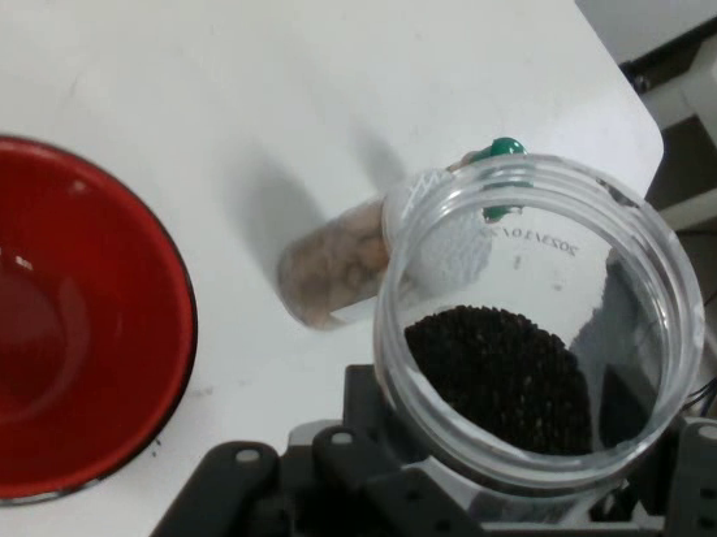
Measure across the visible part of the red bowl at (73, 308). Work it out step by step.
Physical size ≈ 14.6 cm
Edge pixels: (73, 155), (73, 489)
Size in pixels = 489 - 155 = 334 px
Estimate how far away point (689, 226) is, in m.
1.28
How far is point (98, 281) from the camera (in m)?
0.39
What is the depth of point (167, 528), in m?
0.12
